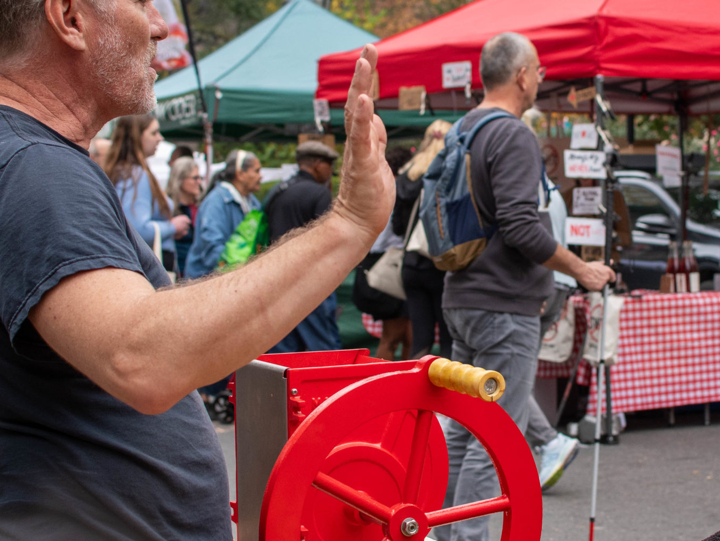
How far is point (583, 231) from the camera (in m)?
6.133
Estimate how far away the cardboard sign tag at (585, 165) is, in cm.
625.4
